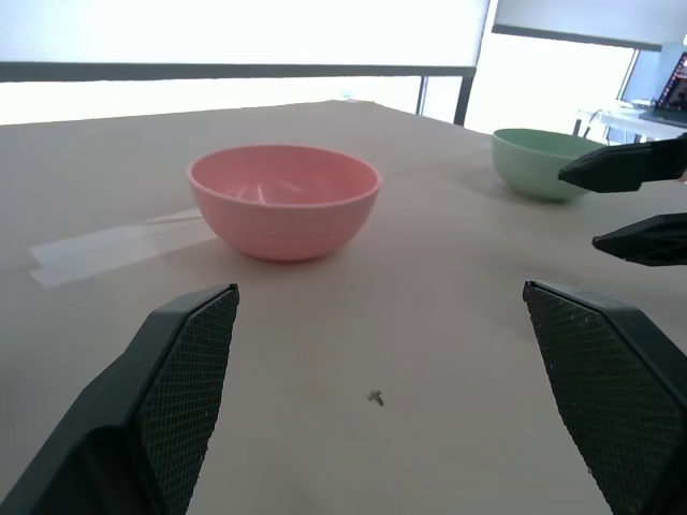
Prompt: How far away from the viewer does the surface at (198, 424) sit?
Response: 76 mm.

Prompt: Of the surface at (276, 276) and the surface at (164, 396), is the latter farther from the camera?
Response: No.

Prompt: checking depth order, the surface at (223, 167) or the surface at (582, 140) nearer the camera?
Response: The surface at (223, 167).

Prompt: Which one is less deep in the scene, the surface at (163, 227) or the surface at (186, 403)?
Response: The surface at (186, 403).

